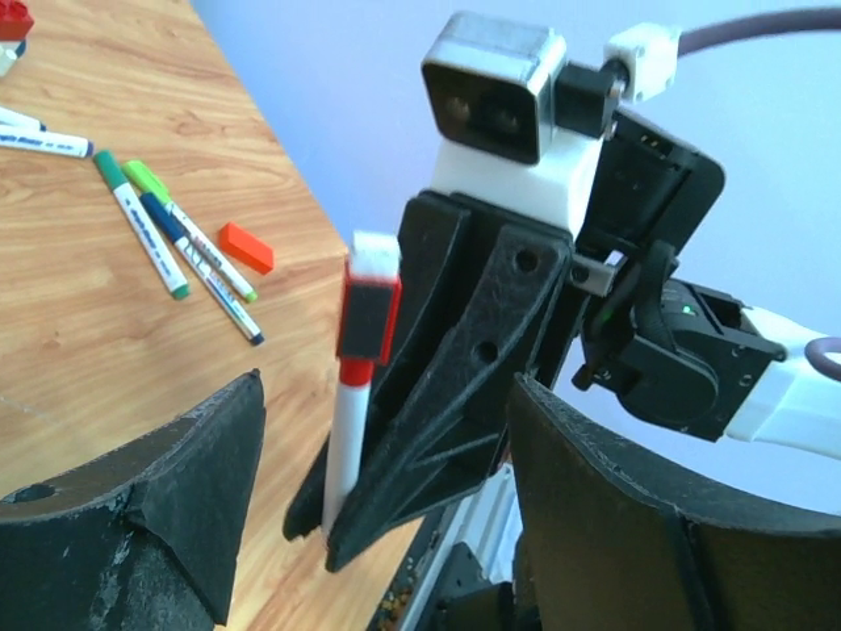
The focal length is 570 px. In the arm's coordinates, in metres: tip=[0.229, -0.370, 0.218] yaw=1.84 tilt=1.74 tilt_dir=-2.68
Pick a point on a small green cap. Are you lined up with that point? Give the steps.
Small green cap: pixel (139, 174)
Spot straight below the gripper: (361, 403)
Error right in the image ≈ -0.076 m
Error up in the image ≈ 0.301 m
Image right, in the arm's axes = (cos(yaw), sin(yaw)) = (cos(1.84), sin(1.84)) = (-0.266, 0.964)
Image up, in the arm's axes = (-sin(yaw), cos(yaw)) = (-0.964, -0.266)
Move = error right × image right + error up × image up = -0.076 × (-0.266, 0.964) + 0.301 × (-0.964, -0.266) = (-0.270, -0.153) m
Goal = tip + move = (0.229, -0.370) + (-0.270, -0.153) = (-0.041, -0.523) m
Length of the move = √((-0.270)² + (-0.153)²) = 0.310 m
Lined up (within 0.02 m)? 0.310 ≥ 0.02, so no
